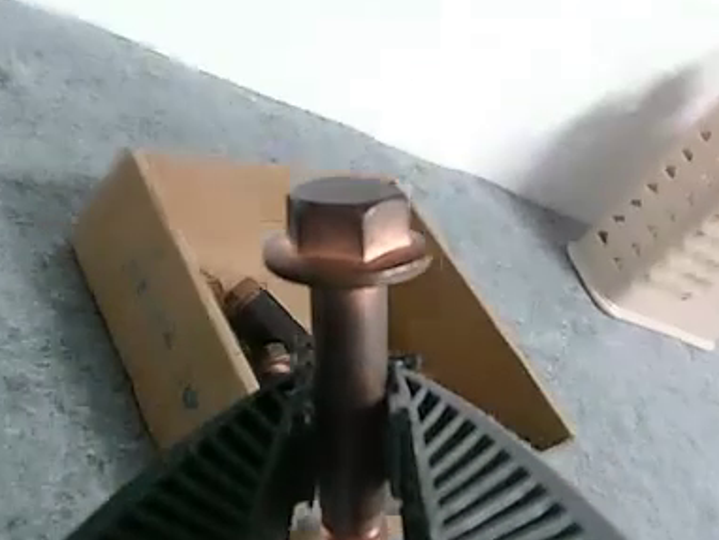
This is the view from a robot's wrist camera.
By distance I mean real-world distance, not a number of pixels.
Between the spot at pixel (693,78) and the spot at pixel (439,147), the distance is 21.1 centimetres.
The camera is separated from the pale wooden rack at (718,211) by 57.4 centimetres.
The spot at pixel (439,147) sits 63.4 centimetres from the camera.
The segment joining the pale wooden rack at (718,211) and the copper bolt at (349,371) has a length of 52.3 centimetres.
